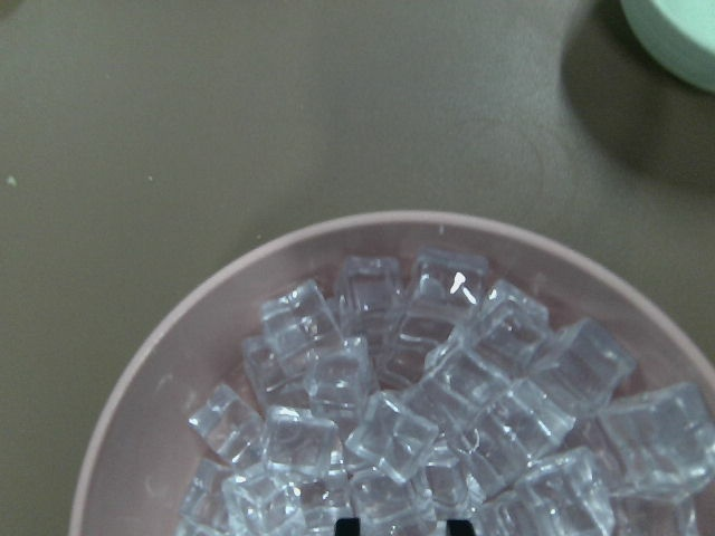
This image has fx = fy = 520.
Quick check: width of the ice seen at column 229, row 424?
2.7 cm
